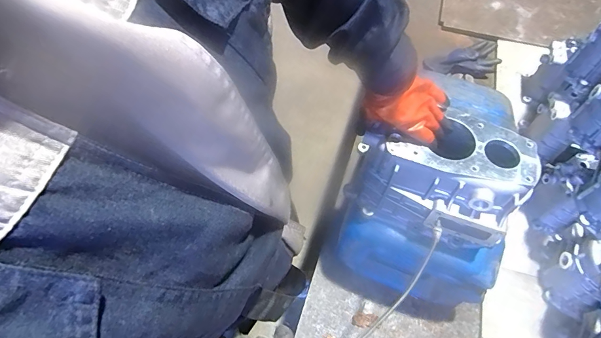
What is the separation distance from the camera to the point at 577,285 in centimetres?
73.9

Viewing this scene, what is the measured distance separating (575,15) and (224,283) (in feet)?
5.06

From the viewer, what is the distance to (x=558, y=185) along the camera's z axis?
2.668 ft

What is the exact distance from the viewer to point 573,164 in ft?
2.59

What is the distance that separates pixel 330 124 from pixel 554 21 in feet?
2.80

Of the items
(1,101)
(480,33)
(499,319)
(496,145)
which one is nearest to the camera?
(1,101)

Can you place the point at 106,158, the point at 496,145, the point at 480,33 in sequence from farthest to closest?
the point at 480,33
the point at 496,145
the point at 106,158

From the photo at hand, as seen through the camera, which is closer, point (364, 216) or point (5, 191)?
point (5, 191)

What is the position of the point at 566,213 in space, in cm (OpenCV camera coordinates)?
(58.2, 9.8, 79.7)

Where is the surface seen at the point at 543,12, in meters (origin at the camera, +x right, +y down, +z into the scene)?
(0.844, -0.546, 1.270)

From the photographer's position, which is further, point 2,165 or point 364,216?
point 364,216

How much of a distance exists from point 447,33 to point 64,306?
136.0cm

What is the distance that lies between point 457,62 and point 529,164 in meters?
0.70

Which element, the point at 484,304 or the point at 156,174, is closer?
the point at 156,174

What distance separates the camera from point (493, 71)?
1.13 meters

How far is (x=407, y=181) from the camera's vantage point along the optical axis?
0.56 metres

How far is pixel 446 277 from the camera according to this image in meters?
0.63

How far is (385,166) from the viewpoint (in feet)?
1.82

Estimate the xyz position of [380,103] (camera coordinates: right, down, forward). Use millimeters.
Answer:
(105, -86, 482)

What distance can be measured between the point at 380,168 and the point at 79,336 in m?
0.48

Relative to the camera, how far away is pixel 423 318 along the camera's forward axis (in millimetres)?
776

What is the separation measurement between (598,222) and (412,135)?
45.9 cm

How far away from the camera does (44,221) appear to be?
13.5 centimetres
